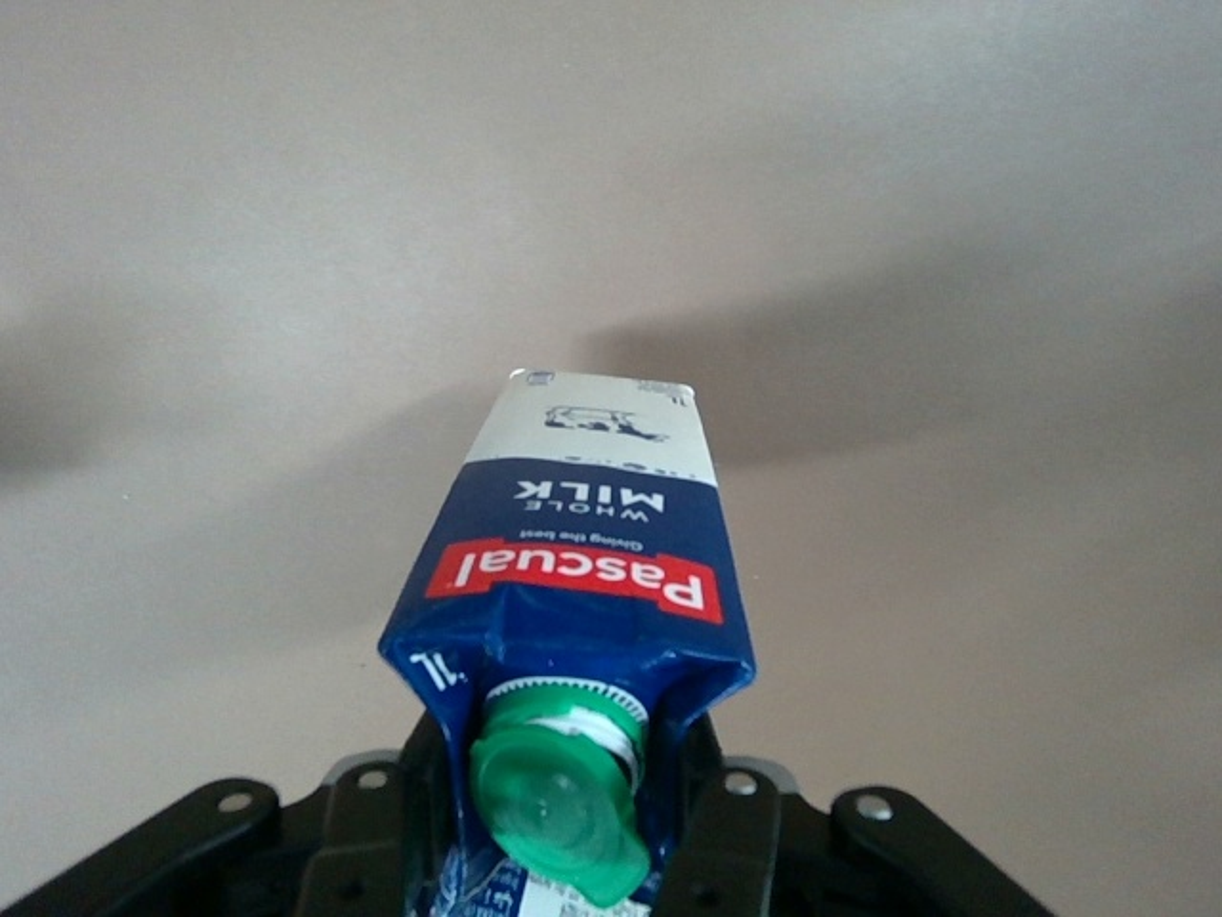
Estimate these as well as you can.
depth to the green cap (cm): 12
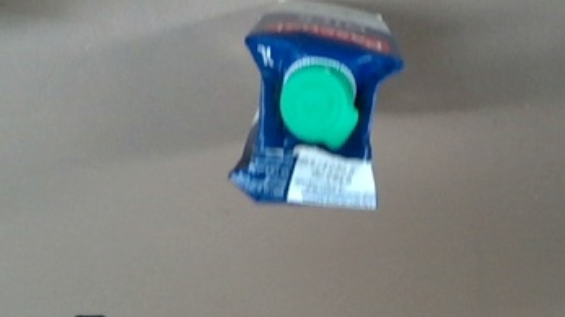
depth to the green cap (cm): 26
